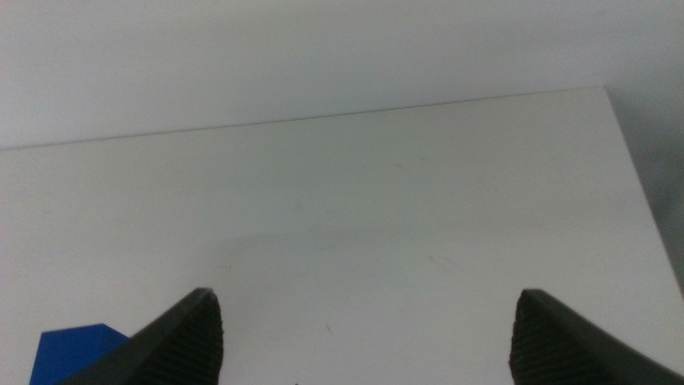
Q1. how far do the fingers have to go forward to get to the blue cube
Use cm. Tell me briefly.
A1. About 19.7 cm.

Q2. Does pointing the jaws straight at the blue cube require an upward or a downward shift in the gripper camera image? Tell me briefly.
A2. In the picture, down.

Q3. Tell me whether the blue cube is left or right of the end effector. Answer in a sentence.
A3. I'd say left.

